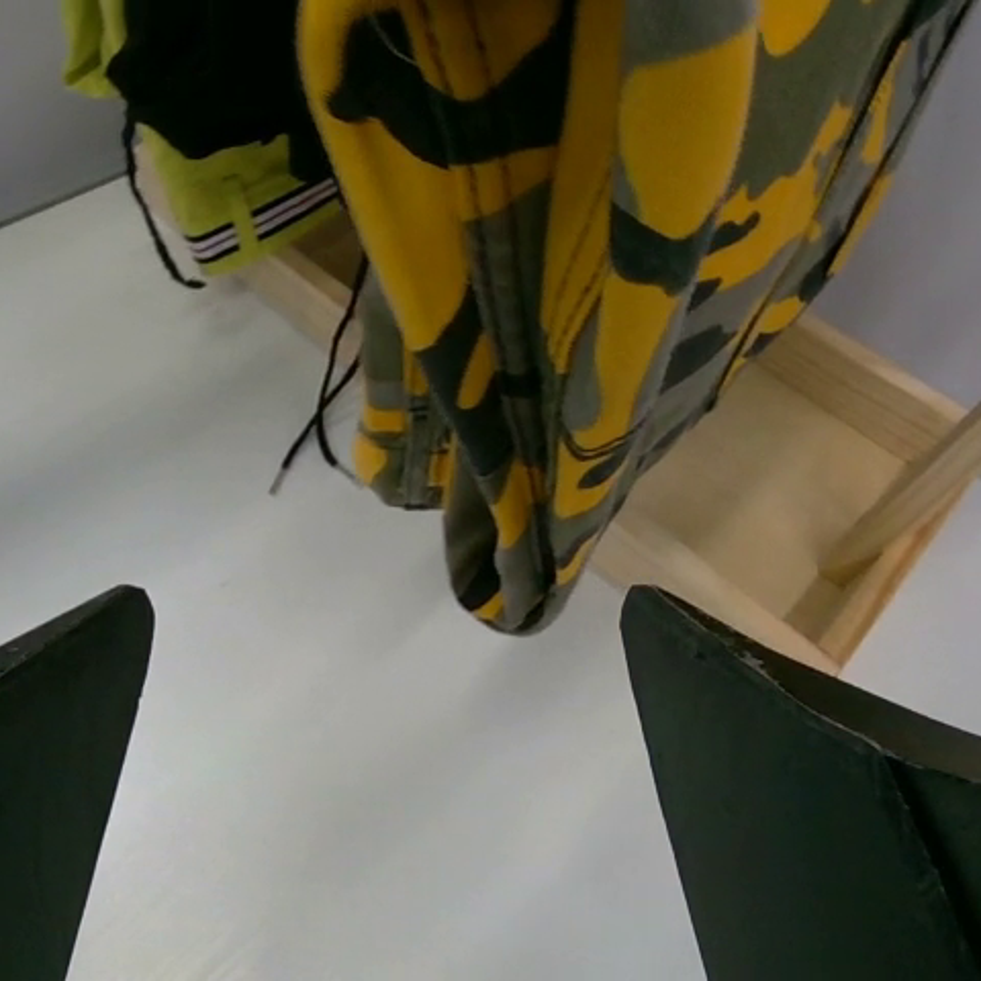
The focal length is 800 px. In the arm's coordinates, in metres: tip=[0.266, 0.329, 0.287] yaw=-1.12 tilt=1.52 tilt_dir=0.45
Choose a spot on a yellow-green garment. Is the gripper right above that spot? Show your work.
Yellow-green garment: pixel (211, 195)
Spot straight below the gripper: (339, 893)
Offset right in the picture ≈ -0.097 m
Offset up in the picture ≈ 0.361 m
Picture right, in the arm's axes = (cos(yaw), sin(yaw)) = (cos(-1.12), sin(-1.12)) = (0.436, -0.900)
Picture up, in the arm's axes = (-sin(yaw), cos(yaw)) = (0.900, 0.436)
Move = offset right × picture right + offset up × picture up = -0.097 × (0.436, -0.900) + 0.361 × (0.900, 0.436) = (0.283, 0.245) m
Target = tip + move = (0.266, 0.329) + (0.283, 0.245) = (0.549, 0.574) m
Length of the move = √(0.283² + 0.245²) = 0.374 m
Lined up (within 0.02 m)? 0.374 ≥ 0.02, so no
